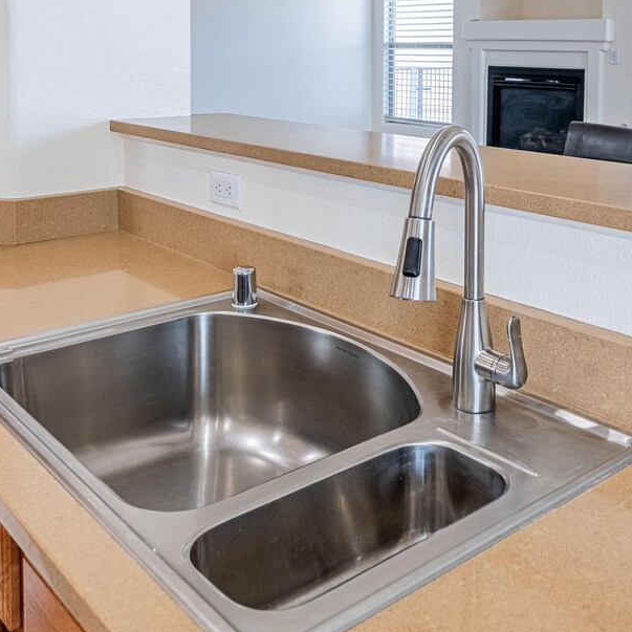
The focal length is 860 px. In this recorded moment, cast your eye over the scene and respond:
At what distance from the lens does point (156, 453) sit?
49.3 inches

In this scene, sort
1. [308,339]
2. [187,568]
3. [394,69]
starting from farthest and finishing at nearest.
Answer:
[394,69]
[308,339]
[187,568]

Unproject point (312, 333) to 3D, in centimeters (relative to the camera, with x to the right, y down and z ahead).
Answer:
(0, 3, 125)

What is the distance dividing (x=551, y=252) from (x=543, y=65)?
4.98 metres

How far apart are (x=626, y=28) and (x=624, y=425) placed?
479cm

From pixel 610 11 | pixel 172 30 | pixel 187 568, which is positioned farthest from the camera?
pixel 610 11

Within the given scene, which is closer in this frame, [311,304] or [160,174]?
[311,304]

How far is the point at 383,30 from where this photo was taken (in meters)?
6.84

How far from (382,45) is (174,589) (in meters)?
6.67

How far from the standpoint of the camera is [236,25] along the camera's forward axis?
19.6 feet

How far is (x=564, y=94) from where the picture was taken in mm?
5486

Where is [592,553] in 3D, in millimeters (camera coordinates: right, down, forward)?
(225, 193, 702)

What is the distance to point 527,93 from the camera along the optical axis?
5712mm

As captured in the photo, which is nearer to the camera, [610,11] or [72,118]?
[72,118]

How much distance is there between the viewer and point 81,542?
72 centimetres

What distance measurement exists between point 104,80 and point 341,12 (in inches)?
206

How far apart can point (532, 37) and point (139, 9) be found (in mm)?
4297

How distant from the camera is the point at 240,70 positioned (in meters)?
6.05

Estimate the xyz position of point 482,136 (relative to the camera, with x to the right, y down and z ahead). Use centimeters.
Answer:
(118, -127, 608)

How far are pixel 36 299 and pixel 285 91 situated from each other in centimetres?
526

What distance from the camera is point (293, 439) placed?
1269 millimetres

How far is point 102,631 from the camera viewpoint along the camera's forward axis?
62 cm

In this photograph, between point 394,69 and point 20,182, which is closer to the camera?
point 20,182
